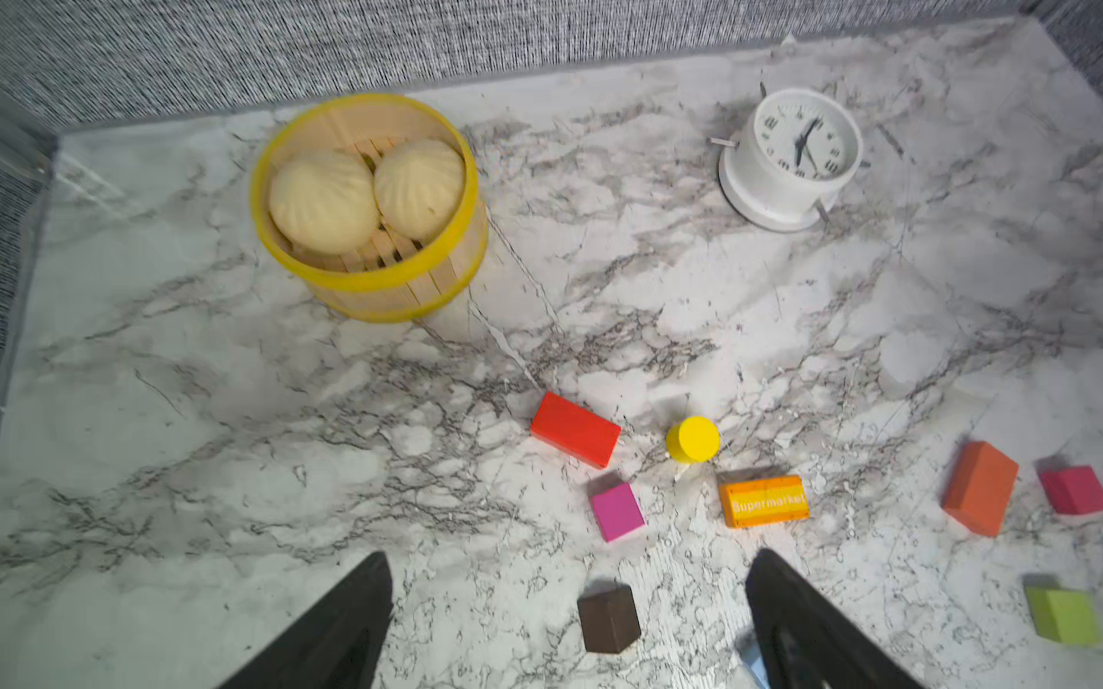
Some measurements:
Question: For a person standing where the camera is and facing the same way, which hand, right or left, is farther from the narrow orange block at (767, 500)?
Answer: Left

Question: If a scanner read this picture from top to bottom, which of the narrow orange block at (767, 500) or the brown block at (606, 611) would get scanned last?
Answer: The brown block

